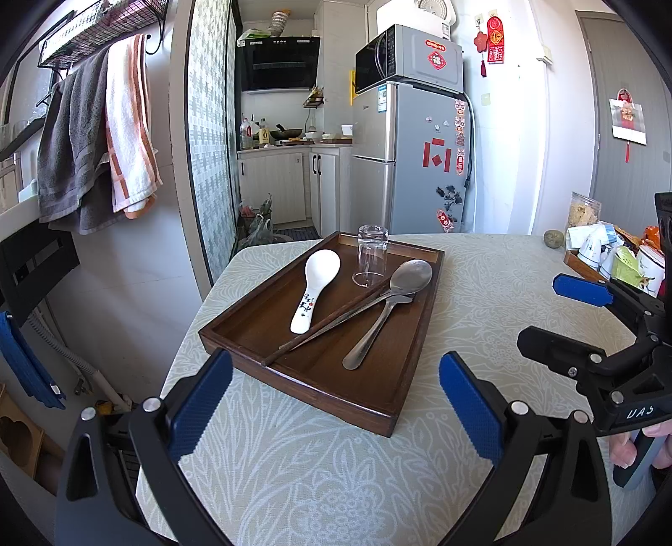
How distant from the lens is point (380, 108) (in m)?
0.79

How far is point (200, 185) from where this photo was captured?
0.87 meters

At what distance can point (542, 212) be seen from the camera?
2.742 ft

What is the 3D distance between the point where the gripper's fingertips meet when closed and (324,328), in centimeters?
10.3

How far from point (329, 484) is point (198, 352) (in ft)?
0.57

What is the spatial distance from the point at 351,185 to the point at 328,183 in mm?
266

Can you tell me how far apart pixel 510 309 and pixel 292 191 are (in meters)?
2.06

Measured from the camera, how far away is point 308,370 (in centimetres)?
19.9

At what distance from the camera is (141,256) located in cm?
56.0

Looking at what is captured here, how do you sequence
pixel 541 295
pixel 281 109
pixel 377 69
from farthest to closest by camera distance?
pixel 281 109 → pixel 377 69 → pixel 541 295

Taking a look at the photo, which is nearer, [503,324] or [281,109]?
[503,324]

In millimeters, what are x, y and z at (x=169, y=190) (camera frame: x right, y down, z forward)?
(-400, -212, 509)

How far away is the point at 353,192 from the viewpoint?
1231 millimetres

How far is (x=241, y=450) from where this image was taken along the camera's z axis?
14.2 cm

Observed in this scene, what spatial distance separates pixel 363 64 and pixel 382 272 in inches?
44.21

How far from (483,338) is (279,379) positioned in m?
0.21

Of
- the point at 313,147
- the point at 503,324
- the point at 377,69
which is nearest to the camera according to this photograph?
the point at 503,324

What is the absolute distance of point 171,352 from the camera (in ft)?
2.37

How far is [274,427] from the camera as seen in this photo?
161 mm

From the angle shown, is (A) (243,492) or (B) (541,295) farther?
(B) (541,295)

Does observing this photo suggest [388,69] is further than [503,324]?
Yes

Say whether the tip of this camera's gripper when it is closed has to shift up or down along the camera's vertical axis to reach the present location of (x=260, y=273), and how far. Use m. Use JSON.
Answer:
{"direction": "up", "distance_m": 0.041}

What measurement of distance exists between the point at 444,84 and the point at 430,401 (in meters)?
1.07

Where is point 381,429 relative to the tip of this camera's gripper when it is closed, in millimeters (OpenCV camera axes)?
(32, 66, 19)

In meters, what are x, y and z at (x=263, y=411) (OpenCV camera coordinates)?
(-0.053, 0.101, 0.173)

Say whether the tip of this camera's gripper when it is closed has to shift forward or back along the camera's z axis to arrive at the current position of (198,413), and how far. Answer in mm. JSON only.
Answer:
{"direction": "back", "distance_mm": 60}

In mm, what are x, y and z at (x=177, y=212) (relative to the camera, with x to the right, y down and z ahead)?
(-387, -162, 542)
